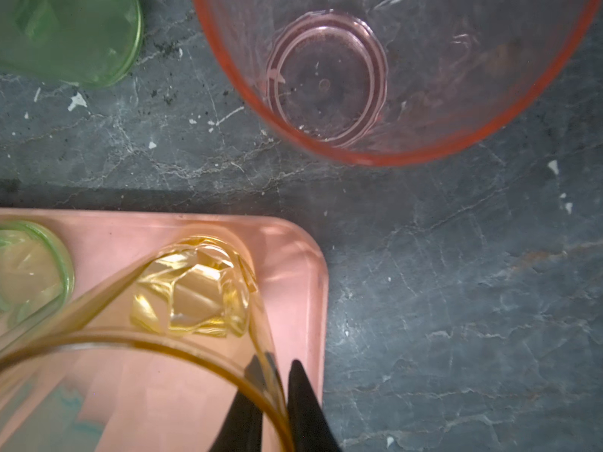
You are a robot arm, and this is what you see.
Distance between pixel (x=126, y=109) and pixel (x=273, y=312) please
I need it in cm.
13.8 cm
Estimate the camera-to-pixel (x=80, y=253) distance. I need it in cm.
14.0 cm
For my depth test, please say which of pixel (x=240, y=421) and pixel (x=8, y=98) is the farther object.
pixel (x=8, y=98)
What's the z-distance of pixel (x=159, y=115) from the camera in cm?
13.4 cm
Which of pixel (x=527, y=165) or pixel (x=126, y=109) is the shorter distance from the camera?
pixel (x=126, y=109)
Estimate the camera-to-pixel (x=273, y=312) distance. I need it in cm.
15.4 cm
